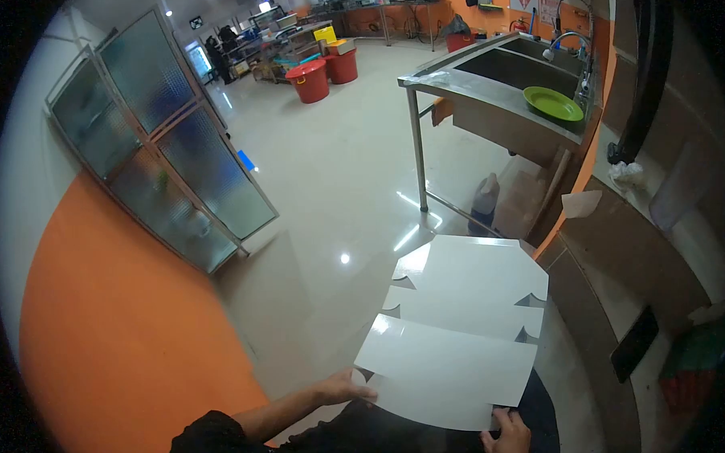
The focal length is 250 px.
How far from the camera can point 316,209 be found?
1.70m

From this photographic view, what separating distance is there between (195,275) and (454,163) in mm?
1857

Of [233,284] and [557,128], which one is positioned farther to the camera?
[233,284]

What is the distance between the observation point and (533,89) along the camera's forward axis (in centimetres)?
56.1

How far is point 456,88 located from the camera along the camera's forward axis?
0.68m

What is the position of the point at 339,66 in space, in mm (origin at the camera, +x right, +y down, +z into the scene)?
(-284, -1920, 2490)

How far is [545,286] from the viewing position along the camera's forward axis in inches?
12.56

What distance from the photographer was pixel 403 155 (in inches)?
78.13

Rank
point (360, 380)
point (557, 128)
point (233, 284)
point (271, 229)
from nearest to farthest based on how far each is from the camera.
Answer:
point (360, 380) → point (557, 128) → point (233, 284) → point (271, 229)

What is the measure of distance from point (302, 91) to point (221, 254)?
6.801ft

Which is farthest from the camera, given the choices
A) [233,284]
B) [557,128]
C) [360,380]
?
[233,284]

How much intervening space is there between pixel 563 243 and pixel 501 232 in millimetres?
750

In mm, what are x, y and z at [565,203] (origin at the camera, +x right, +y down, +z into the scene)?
(339, -38, 307)

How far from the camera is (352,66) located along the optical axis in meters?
2.59

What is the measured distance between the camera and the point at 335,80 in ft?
8.87

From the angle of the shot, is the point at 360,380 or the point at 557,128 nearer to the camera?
the point at 360,380

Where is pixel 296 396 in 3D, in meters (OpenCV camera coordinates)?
(-0.117, 0.296, 0.345)

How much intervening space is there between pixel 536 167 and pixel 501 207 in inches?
30.01

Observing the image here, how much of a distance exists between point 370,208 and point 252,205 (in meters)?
0.81

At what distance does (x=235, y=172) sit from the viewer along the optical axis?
4.010 feet

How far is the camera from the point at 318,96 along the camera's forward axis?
8.238 ft

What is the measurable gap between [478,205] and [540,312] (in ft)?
2.94
